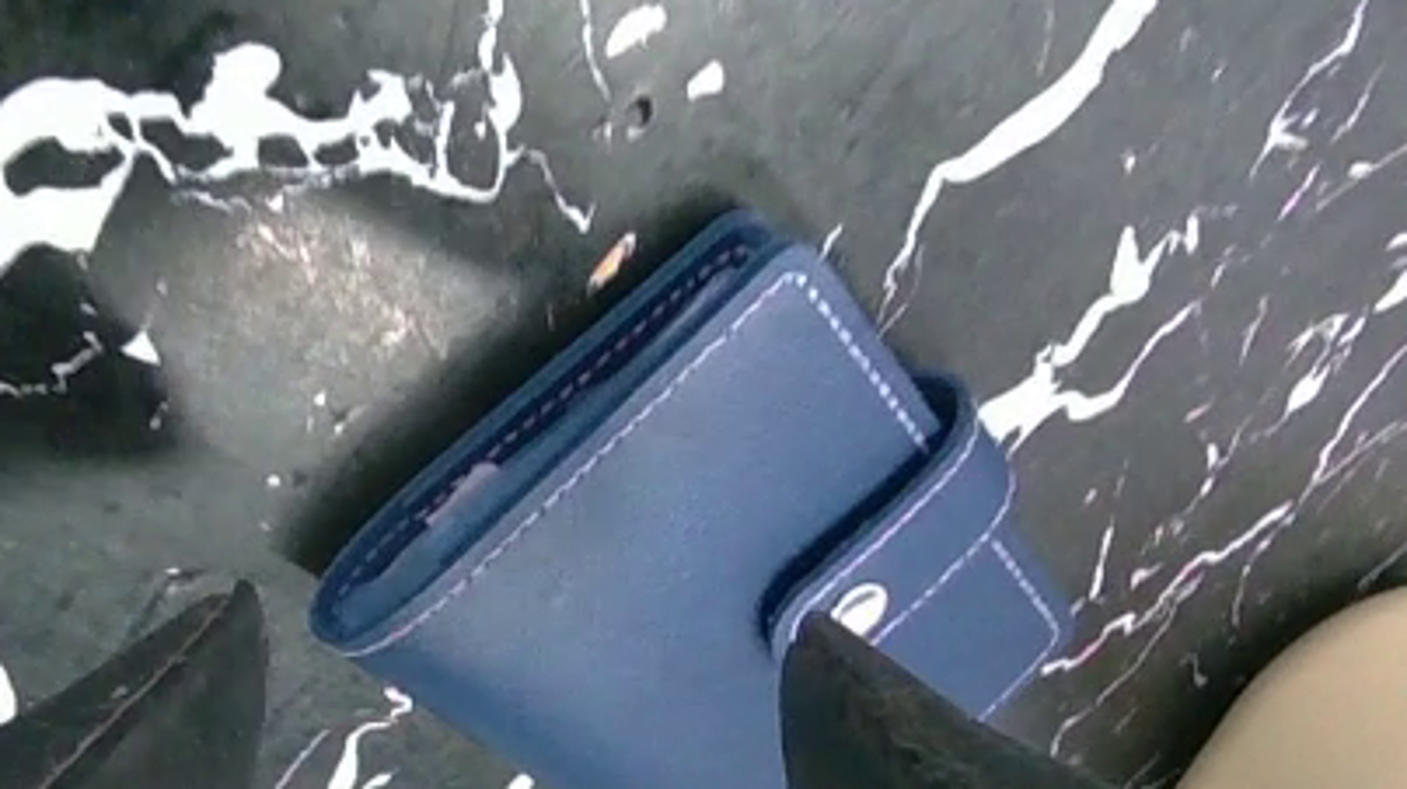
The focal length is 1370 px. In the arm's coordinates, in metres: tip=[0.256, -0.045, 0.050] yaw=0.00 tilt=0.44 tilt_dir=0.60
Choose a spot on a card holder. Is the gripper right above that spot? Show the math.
Card holder: pixel (595, 584)
Going straight down, the gripper lands at: (464, 531)
Gap right in the image ≈ 0.016 m
Gap up in the image ≈ -0.010 m
Image right, in the arm's axes = (cos(yaw), sin(yaw)) = (cos(0.00), sin(0.00)) = (1.000, 0.000)
Image up, in the arm's axes = (-sin(yaw), cos(yaw)) = (0.000, 1.000)
Move = gap right × image right + gap up × image up = 0.016 × (1.000, 0.000) + (-0.010) × (0.000, 1.000) = (0.016, -0.010) m
New position = tip + move = (0.256, -0.045) + (0.016, -0.010) = (0.272, -0.055) m
Length of the move = √(0.016² + (-0.010)²) = 0.019 m
Lined up (within 0.02 m)? 0.019 < 0.02, so yes
